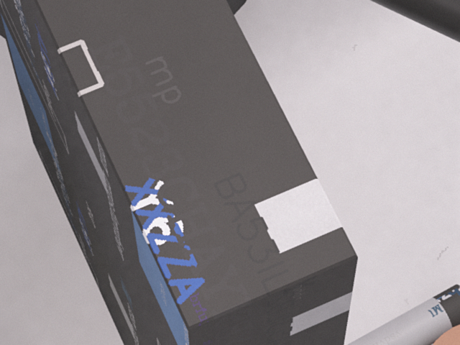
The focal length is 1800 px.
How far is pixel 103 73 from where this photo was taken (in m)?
0.56

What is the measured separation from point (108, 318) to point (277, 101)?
0.29 m

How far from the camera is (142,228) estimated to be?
1.770 ft

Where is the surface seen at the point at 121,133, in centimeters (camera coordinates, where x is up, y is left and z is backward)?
(1.2, 3.3, -55.2)

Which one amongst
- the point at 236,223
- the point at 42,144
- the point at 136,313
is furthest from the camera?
the point at 42,144

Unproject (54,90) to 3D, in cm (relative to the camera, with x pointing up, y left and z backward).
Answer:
(2.9, 6.2, -63.2)

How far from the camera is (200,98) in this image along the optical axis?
21.90 inches

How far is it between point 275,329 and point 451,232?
28.7cm

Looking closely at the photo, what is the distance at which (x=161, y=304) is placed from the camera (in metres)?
0.57

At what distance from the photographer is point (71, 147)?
2.163 feet

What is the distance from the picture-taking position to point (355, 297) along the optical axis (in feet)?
2.70

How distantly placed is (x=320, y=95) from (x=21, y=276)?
16.8cm

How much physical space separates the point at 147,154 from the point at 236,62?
0.04m

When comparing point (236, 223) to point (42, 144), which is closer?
point (236, 223)

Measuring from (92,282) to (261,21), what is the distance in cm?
15.7

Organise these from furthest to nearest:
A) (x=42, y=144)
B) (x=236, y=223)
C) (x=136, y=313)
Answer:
1. (x=42, y=144)
2. (x=136, y=313)
3. (x=236, y=223)

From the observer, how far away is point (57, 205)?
2.768 ft

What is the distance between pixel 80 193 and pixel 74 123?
100 millimetres

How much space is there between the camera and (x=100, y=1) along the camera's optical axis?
570mm

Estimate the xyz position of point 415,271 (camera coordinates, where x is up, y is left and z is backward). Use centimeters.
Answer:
(-4.6, -8.6, -82.9)

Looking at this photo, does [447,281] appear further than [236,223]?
Yes

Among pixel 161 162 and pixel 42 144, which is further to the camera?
pixel 42 144

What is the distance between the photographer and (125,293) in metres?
0.69
